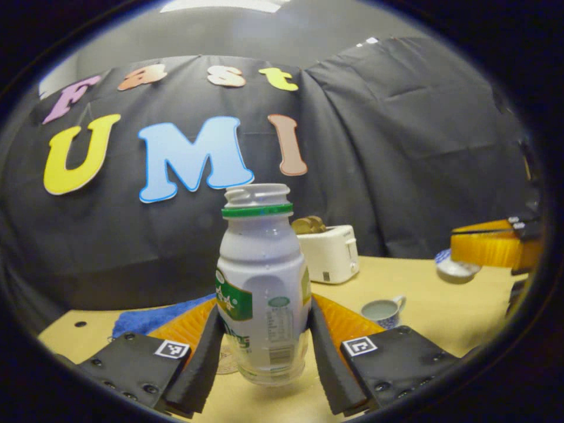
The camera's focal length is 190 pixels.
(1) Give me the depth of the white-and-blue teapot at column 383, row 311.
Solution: 0.230 metres
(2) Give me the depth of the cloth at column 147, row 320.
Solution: 0.295 metres
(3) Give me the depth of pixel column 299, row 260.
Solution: 0.101 metres
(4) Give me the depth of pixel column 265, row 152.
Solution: 0.716 metres
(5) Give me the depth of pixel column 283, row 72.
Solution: 0.866 metres
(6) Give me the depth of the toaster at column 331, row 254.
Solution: 0.514 metres
